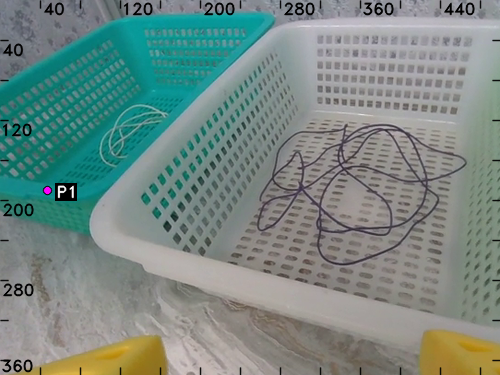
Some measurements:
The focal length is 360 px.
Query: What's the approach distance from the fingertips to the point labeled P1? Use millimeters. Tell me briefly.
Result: Around 163 mm to go.
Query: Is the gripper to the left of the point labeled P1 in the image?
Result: No.
